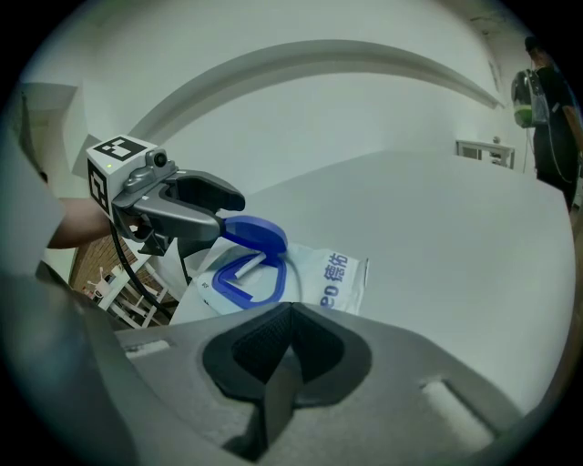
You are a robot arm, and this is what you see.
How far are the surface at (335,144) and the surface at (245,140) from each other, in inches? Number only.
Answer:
20.7
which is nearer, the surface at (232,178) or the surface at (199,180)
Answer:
surface at (199,180)
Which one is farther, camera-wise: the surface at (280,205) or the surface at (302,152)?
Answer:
surface at (302,152)
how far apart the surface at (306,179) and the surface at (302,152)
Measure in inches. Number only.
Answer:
9.8
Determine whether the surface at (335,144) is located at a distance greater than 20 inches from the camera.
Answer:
Yes.
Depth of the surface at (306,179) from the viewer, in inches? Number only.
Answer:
24.3
